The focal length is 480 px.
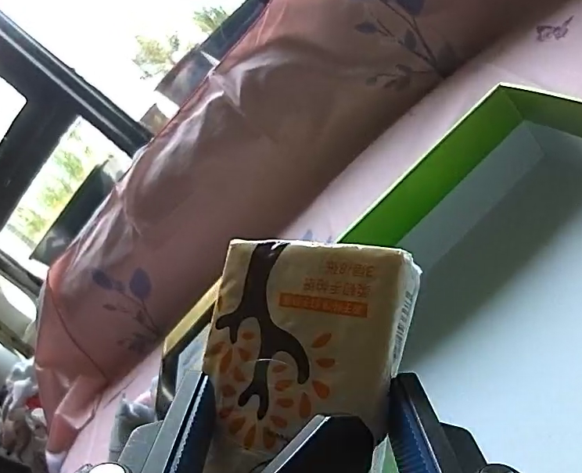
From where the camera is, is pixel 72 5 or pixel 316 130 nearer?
pixel 316 130

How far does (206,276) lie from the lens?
0.708 meters

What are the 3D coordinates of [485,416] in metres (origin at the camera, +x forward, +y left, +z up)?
(0.231, -0.104, -0.096)

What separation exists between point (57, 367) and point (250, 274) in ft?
2.715

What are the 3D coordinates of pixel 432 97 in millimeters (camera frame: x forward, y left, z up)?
(543, -168, 167)

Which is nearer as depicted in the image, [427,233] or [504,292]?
[504,292]

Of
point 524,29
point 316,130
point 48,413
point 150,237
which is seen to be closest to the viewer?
point 524,29

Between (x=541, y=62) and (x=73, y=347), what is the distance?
84.8cm

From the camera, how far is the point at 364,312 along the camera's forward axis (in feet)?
0.368

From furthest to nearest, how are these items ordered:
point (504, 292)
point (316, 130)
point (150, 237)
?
point (150, 237) > point (316, 130) > point (504, 292)

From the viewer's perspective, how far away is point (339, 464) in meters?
0.092

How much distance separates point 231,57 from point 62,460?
726 mm

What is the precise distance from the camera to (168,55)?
132.5 cm

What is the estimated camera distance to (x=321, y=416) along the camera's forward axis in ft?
0.302

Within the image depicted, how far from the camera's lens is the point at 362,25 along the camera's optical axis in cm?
57.0

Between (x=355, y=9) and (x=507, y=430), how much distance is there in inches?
20.62

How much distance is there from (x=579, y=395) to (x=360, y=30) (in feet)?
1.676

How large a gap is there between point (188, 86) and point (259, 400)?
1.376m

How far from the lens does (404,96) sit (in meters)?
0.579

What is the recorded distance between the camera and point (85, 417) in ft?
2.432

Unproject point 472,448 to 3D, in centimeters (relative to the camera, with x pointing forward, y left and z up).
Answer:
(8.3, -3.5, -4.1)

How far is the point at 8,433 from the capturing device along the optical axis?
0.795 m

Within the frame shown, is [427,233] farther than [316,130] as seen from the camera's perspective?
No
